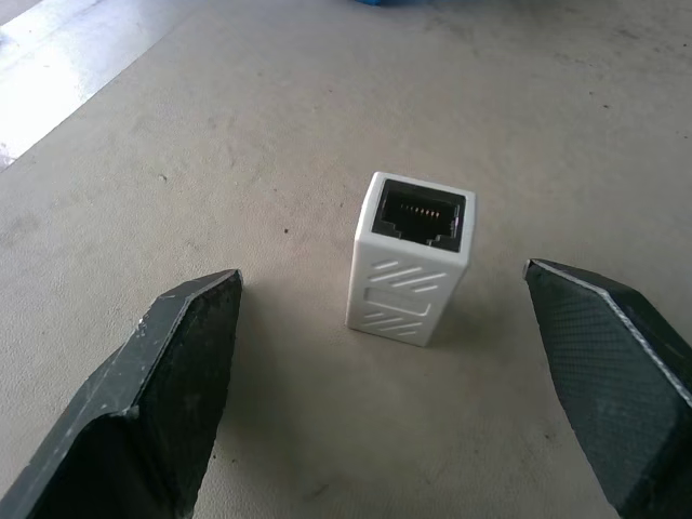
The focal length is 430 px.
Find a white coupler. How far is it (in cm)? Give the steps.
Position in the image: (412, 260)
Edge pixels: (354, 247), (464, 273)
Apparent size = sqrt((464 - 354)^2 + (273 - 247)^2) = 113 px
True size ≈ 2.0 cm
Distance from the camera = focal length * true size / apparent size = 430 * 2.0 / 113 = 7.6 cm
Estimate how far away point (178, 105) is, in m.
0.14
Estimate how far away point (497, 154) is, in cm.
13.5
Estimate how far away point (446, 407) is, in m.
0.09
